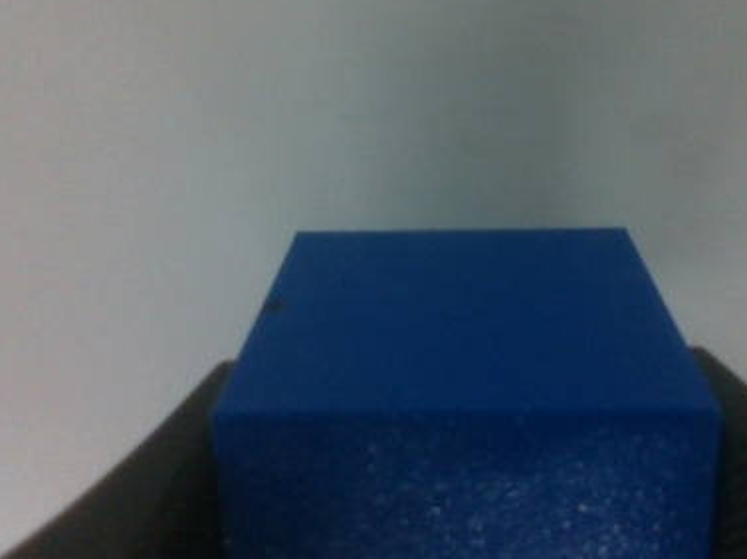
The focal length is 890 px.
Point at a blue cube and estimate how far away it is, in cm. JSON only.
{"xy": [468, 413], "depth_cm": 9.0}
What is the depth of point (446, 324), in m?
0.11
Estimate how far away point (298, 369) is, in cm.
9.6
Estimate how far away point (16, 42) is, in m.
0.14
